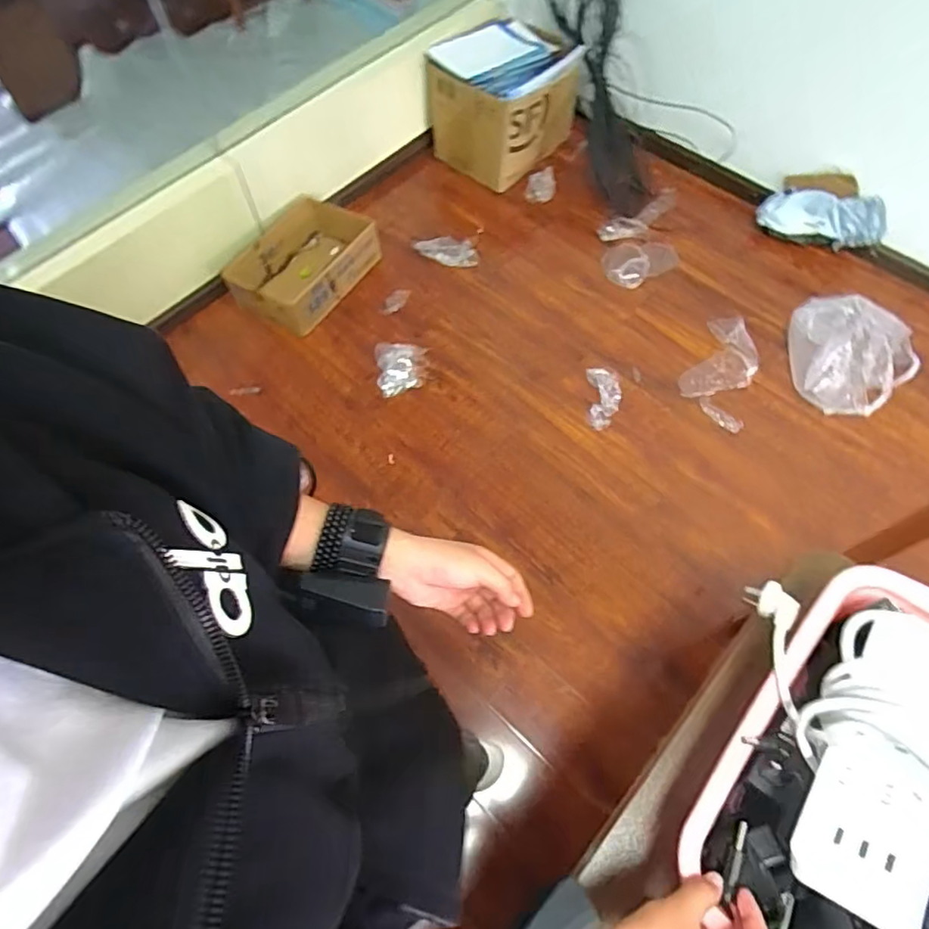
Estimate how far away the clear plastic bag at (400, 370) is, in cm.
160.2
